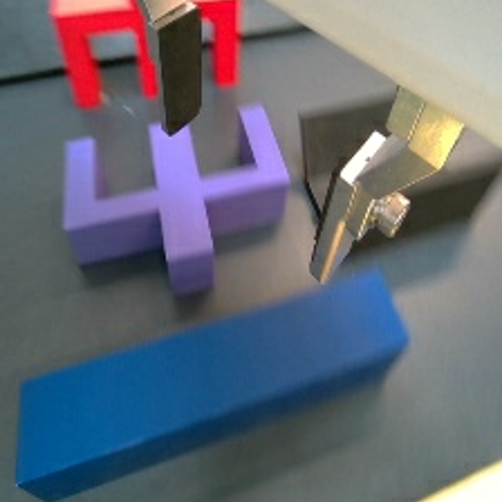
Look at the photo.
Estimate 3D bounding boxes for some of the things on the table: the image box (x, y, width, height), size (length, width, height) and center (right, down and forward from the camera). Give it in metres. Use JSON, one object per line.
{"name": "blue rectangular block", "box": [16, 271, 392, 231], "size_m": [0.196, 0.039, 0.037], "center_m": [-0.015, 0.055, 0.193]}
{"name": "purple plastic block", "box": [63, 105, 226, 189], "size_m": [0.153, 0.100, 0.030], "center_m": [-0.052, -0.027, 0.255]}

